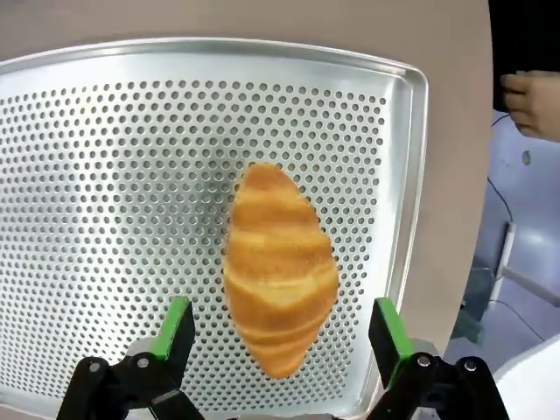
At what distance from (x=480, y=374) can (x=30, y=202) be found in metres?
0.255

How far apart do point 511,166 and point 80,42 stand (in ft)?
5.788

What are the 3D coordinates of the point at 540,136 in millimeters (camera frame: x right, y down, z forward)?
(336, -103, 300)

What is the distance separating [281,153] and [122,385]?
0.505ft

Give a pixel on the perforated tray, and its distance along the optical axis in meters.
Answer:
[104,175], 0.177 meters

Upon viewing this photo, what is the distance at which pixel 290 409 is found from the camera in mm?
247

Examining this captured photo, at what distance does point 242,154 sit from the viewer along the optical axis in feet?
0.627

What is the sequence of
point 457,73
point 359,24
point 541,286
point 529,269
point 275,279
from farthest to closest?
point 529,269 → point 541,286 → point 457,73 → point 359,24 → point 275,279

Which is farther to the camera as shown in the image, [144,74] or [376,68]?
[376,68]

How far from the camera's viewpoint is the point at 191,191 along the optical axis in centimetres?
18.7

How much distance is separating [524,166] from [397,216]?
5.527ft

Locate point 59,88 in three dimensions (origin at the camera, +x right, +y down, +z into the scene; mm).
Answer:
(-141, -81, 154)

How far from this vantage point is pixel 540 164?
135.6 centimetres

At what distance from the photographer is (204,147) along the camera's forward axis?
0.182m

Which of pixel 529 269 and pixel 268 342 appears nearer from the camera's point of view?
pixel 268 342

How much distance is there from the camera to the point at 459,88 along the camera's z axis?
207mm

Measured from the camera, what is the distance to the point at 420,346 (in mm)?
96

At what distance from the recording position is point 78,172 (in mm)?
170
